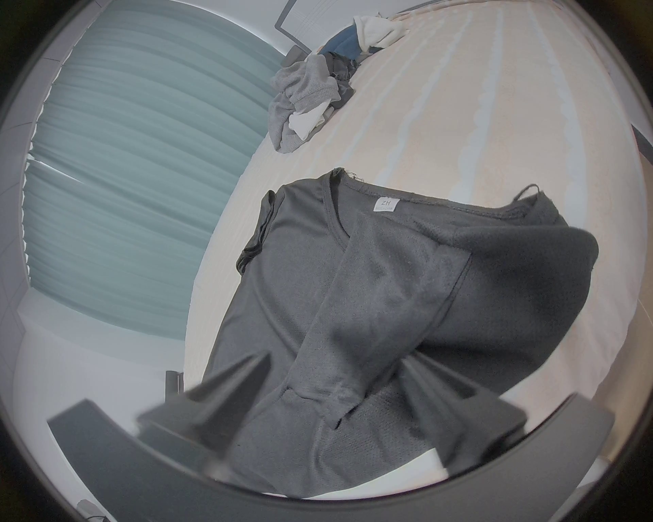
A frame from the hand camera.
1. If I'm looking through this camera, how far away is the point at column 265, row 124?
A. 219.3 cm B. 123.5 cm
B.
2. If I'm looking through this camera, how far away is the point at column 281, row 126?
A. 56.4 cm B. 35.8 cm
B.
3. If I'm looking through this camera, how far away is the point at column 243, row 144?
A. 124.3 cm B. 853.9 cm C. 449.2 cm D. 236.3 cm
A.
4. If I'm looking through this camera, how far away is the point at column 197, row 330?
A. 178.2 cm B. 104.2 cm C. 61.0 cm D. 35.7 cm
C.
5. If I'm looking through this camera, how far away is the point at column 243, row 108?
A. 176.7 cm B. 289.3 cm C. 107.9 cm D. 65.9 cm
C.
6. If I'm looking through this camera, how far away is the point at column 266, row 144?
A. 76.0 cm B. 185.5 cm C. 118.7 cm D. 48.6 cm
A.
